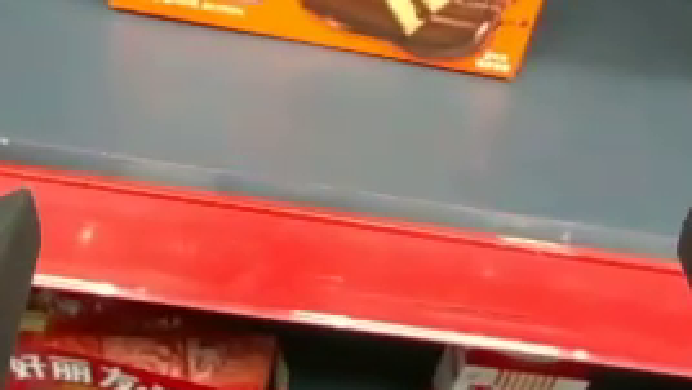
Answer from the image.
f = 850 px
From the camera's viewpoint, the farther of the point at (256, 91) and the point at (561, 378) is the point at (561, 378).
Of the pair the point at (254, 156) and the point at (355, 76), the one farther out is the point at (355, 76).
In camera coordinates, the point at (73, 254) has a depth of 282 millimetres.
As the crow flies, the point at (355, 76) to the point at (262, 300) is 107 millimetres.
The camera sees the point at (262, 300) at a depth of 290 millimetres.
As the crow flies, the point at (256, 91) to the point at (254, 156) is 42 millimetres.
